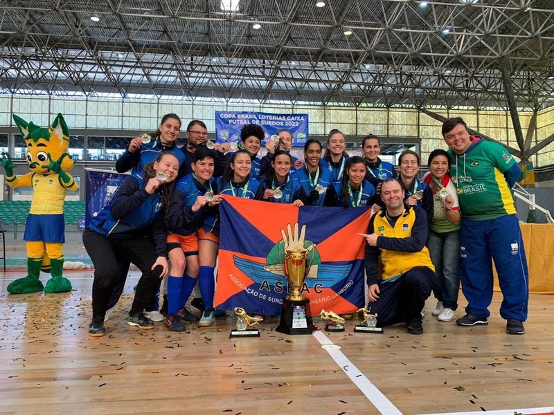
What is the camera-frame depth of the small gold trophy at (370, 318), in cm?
322.5
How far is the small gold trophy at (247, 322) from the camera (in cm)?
309.6
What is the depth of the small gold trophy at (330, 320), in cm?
319.5
